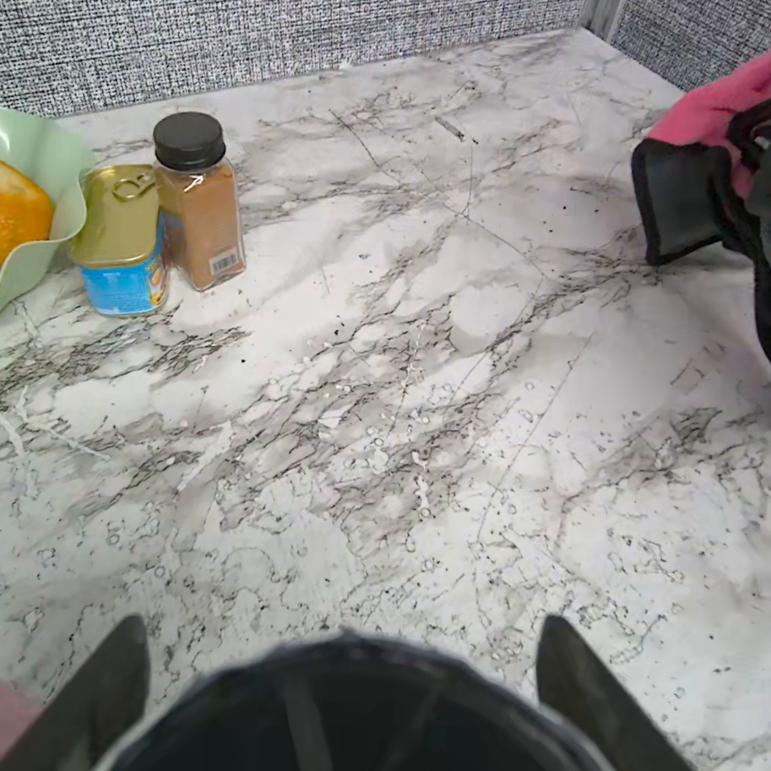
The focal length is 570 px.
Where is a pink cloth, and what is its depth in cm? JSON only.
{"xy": [697, 122], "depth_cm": 32.4}
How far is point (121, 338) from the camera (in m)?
0.365
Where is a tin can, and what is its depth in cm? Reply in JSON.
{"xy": [118, 241], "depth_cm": 36.0}
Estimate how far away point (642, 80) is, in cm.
63.6
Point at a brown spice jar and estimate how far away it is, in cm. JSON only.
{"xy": [191, 175], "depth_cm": 34.4}
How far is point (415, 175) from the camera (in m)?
0.495
